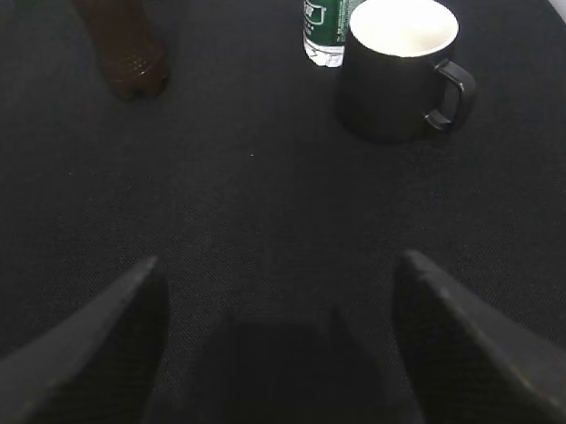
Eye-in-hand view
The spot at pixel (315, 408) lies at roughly 24.8 centimeters from the camera.
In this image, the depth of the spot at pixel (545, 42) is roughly 40.3 centimeters.
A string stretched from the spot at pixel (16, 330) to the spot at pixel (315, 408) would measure 19.1 centimeters.
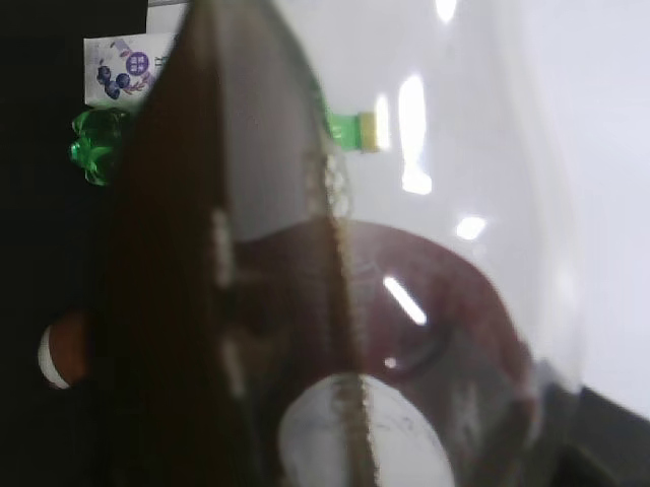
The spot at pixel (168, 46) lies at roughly 40.7 centimeters from the camera.
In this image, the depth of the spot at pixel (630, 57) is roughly 39.6 centimeters.
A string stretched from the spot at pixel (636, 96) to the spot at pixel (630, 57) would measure 3.2 centimeters.
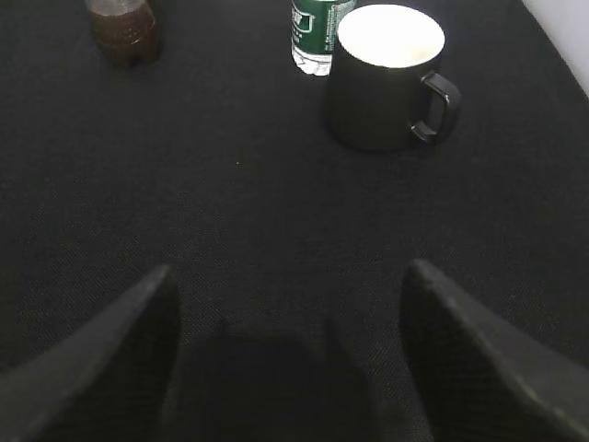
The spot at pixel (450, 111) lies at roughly 29.7 centimeters from the camera.
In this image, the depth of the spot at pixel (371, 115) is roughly 32.9 centimeters.
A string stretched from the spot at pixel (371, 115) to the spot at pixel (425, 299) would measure 24.0 centimeters.
